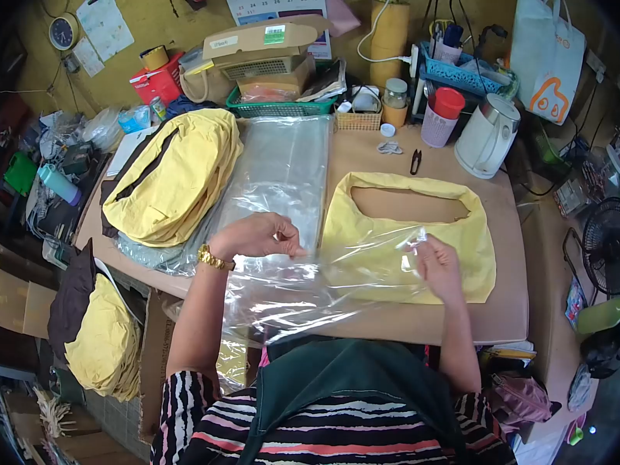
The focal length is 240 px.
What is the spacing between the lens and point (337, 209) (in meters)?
0.480

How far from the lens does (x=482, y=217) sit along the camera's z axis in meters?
0.434

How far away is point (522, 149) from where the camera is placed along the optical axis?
567 mm

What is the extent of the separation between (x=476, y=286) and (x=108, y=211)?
86.2 centimetres

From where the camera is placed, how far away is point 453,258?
0.297 metres

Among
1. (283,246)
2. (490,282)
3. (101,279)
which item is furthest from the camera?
(101,279)

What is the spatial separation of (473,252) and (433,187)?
0.551ft

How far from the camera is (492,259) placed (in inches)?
15.82

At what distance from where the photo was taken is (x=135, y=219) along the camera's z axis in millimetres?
448

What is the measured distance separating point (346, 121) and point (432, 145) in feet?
0.834

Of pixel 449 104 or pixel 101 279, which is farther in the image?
pixel 101 279

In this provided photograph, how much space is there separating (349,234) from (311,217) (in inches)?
3.70

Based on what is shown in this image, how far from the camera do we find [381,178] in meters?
0.492

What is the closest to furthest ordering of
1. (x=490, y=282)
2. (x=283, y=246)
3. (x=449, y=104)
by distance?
1. (x=283, y=246)
2. (x=490, y=282)
3. (x=449, y=104)

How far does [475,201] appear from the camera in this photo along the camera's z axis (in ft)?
1.467

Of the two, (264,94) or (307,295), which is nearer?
(307,295)

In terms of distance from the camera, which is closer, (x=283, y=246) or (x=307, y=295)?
(x=283, y=246)

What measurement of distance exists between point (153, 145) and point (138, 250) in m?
0.306

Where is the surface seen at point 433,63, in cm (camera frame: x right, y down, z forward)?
(31.4, -43.3, 43.2)

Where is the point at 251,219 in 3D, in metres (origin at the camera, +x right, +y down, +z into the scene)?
(-0.079, -0.018, 0.316)

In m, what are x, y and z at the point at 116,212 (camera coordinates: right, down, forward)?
(-0.473, -0.052, 0.441)

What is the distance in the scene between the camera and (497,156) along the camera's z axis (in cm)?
39.3

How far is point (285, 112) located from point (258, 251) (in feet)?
1.639
